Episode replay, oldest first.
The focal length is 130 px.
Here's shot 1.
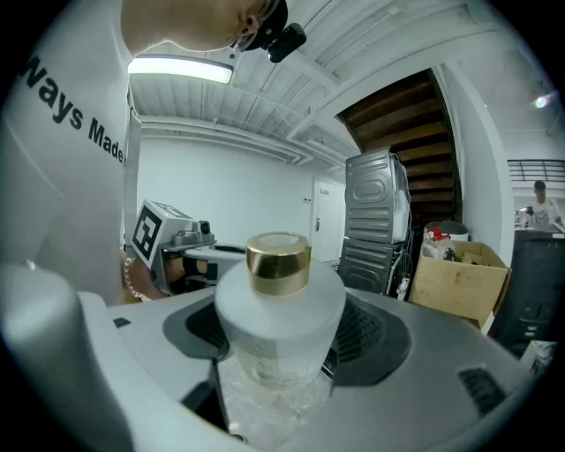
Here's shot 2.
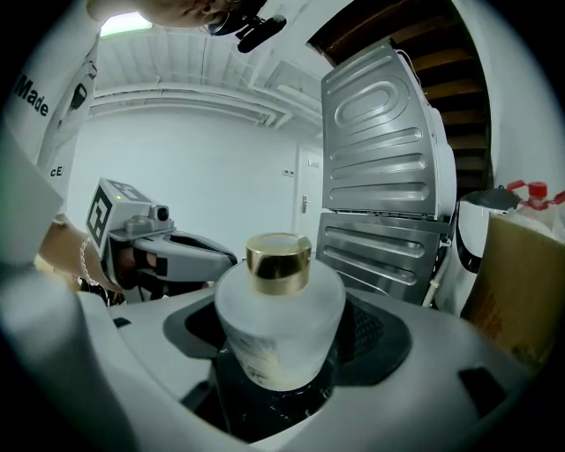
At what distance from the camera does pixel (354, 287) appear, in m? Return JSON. {"estimate_m": 0.49}
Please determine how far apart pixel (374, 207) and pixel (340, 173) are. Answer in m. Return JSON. {"estimate_m": 0.22}
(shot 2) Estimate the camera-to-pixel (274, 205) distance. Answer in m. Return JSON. {"estimate_m": 2.09}
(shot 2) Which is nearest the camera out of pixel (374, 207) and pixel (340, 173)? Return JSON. {"estimate": "pixel (374, 207)"}
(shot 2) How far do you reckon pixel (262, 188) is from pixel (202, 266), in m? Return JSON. {"estimate_m": 1.95}
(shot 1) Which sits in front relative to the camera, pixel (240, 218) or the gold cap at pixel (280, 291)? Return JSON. {"estimate": "gold cap at pixel (280, 291)"}
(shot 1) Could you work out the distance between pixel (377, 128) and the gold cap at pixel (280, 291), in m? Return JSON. {"estimate_m": 2.09}
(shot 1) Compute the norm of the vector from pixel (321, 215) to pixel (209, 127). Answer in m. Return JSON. {"estimate_m": 2.76}
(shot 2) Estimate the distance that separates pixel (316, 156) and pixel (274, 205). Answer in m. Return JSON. {"estimate_m": 1.31}
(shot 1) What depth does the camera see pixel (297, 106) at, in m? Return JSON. {"estimate_m": 1.51}
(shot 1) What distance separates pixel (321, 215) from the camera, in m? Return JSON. {"estimate_m": 3.09}
